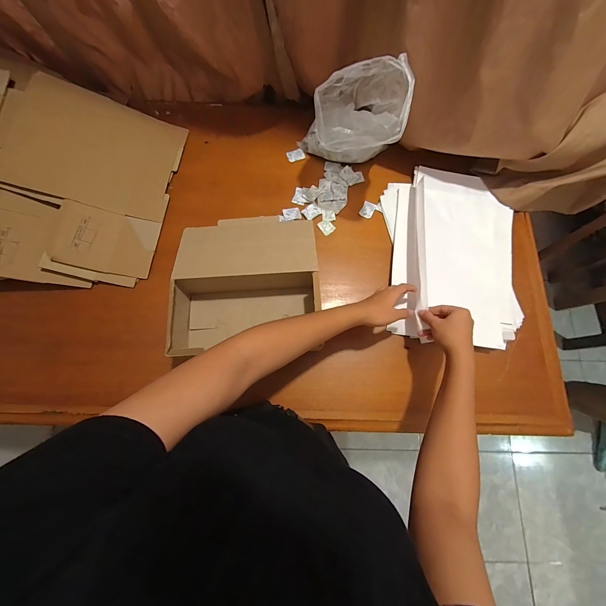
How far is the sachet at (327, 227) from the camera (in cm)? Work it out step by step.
Endpoints: (321, 221), (331, 233)
Real span ~ 3.6 cm
Span in the image = sqrt((331 - 321)**2 + (233 - 221)**2) = 16 px
Focal length ~ 280 px
Distance from the camera = focal length * real span / span in the image = 280 * 3.6 / 16 = 63.0 cm
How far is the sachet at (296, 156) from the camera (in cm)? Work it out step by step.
Endpoints: (287, 159), (305, 153)
Real span ~ 4.6 cm
Span in the image = sqrt((305 - 287)**2 + (159 - 153)**2) = 19 px
Distance from the camera = focal length * real span / span in the image = 280 * 4.6 / 19 = 67.8 cm
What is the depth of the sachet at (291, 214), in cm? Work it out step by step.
Endpoints: (281, 218), (302, 215)
Real span ~ 4.8 cm
Span in the image = sqrt((302 - 281)**2 + (218 - 215)**2) = 21 px
Distance from the camera = focal length * real span / span in the image = 280 * 4.8 / 21 = 64.0 cm
